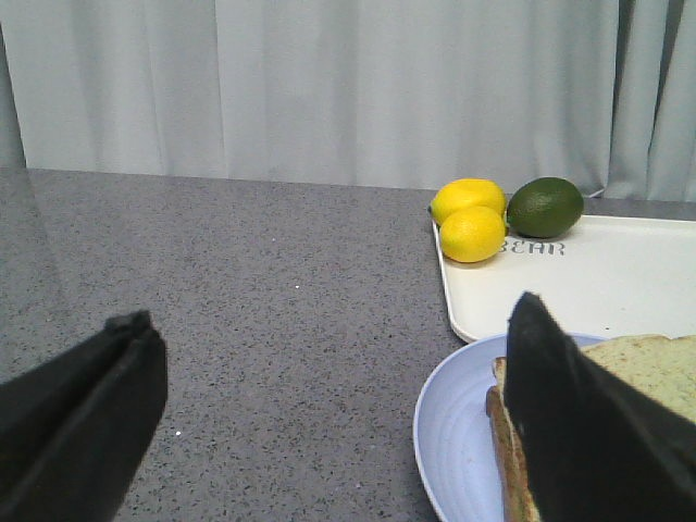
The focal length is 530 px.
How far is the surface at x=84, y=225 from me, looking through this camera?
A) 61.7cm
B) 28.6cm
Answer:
A)
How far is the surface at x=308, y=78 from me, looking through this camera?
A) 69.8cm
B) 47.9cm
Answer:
A)
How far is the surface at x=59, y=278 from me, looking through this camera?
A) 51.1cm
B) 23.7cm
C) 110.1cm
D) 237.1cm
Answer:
A)
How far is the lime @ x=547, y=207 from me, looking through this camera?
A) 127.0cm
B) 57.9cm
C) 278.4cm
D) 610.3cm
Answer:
B)
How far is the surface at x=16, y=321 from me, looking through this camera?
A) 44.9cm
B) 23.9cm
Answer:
A)
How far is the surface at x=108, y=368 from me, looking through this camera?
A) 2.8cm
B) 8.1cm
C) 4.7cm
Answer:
B)
